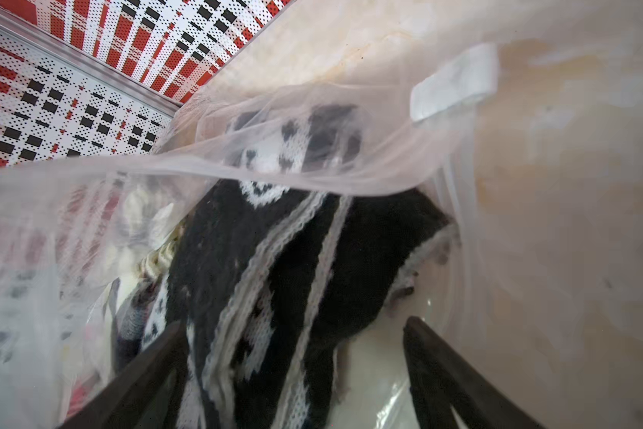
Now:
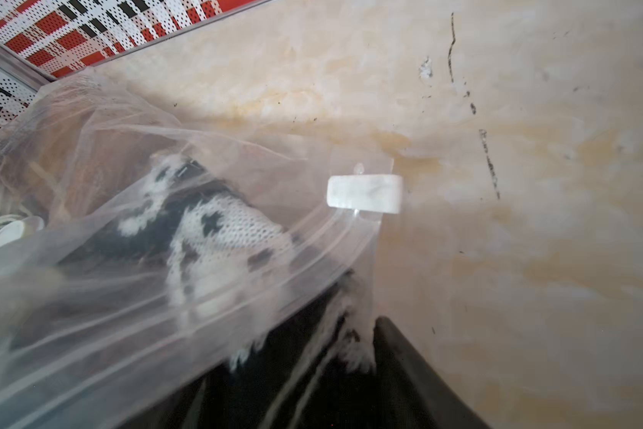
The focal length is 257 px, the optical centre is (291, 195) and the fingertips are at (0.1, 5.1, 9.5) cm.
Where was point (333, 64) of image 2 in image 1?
out of view
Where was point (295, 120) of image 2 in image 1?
[381, 68]
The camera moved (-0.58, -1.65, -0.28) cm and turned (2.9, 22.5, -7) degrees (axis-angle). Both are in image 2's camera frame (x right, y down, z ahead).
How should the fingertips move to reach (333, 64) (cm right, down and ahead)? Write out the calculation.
Match in image 1: out of view, so can't triangulate
Depth ≈ 23.4 cm
Right of the camera ≈ 3.9 cm
Down from the camera ≈ -11.1 cm
Offset = (right, down, depth) - fingertips = (3.9, -11.1, 23.4) - (0.1, 5.1, 9.5) = (3.8, -16.2, 13.9) cm
Would closing now pinch that exact spot? no
